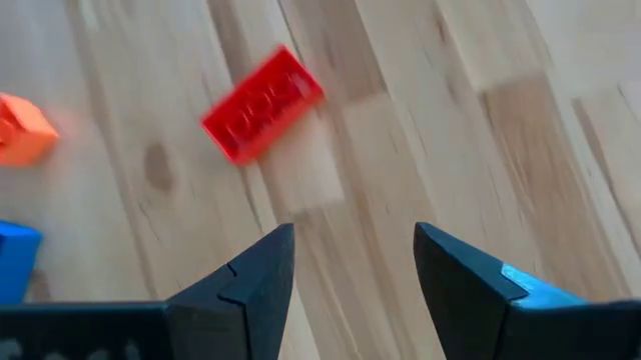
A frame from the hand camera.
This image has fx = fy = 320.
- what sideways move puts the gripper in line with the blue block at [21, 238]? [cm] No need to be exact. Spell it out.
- left: twenty centimetres
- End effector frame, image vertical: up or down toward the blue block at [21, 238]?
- down
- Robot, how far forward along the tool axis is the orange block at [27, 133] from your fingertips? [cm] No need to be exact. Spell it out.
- ten centimetres
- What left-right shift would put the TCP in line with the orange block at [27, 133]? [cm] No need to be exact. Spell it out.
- left: twenty centimetres
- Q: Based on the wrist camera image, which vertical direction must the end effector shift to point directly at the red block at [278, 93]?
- up
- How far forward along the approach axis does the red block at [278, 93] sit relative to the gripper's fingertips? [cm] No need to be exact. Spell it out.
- nine centimetres
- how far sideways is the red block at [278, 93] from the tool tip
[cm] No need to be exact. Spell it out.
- left: four centimetres
